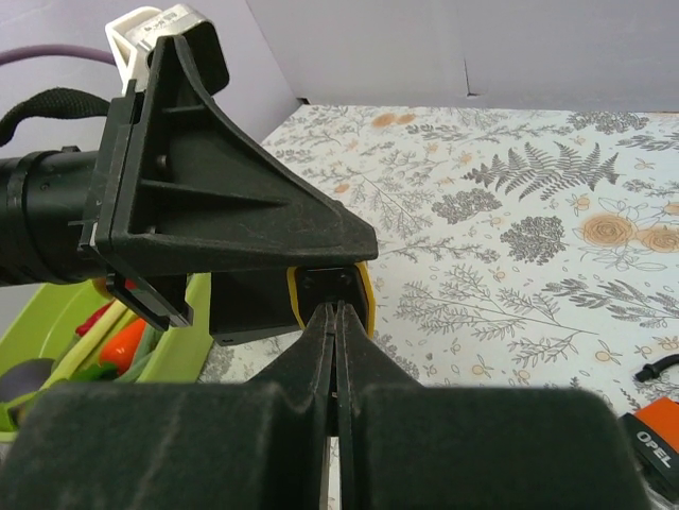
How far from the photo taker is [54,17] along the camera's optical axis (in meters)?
0.566

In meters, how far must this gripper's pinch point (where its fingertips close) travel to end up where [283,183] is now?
0.050

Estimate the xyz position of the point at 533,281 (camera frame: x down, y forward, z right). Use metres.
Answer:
(0.019, 0.363, 0.169)

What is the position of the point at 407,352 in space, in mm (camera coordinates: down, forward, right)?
(81, 364, 59)

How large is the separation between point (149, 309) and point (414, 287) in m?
0.285

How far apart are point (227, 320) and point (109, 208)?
0.279ft

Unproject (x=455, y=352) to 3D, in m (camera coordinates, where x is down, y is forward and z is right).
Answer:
(0.077, 0.346, 0.096)

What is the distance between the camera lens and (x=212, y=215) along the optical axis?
0.143 metres

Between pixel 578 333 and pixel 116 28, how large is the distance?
353mm

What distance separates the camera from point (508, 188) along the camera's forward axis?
1.479 feet

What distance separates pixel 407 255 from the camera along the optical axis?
0.442m

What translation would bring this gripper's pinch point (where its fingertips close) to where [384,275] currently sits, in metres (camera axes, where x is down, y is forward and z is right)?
(-0.002, 0.286, 0.048)

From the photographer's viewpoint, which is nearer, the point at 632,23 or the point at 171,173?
the point at 171,173

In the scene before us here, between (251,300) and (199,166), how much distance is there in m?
0.072

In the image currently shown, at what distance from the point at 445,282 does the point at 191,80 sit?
11.90 inches

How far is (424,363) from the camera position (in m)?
0.350

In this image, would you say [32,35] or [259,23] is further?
[259,23]

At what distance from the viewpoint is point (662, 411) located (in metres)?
0.247

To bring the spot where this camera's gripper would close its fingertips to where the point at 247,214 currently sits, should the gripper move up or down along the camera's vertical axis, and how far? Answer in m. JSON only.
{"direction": "up", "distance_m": 0.035}

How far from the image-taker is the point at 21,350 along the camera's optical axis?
0.505 metres

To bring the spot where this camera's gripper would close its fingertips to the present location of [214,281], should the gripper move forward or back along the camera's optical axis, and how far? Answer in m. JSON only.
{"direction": "forward", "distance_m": 0.057}

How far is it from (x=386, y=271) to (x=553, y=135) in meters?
0.256

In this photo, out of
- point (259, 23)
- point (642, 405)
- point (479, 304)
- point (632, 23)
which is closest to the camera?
point (642, 405)

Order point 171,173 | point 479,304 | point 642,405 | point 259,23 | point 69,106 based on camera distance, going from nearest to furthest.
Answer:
point 171,173 < point 69,106 < point 642,405 < point 479,304 < point 259,23

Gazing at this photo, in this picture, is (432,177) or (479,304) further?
(432,177)

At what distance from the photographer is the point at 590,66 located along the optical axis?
1.551ft

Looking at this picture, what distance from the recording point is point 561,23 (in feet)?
1.505
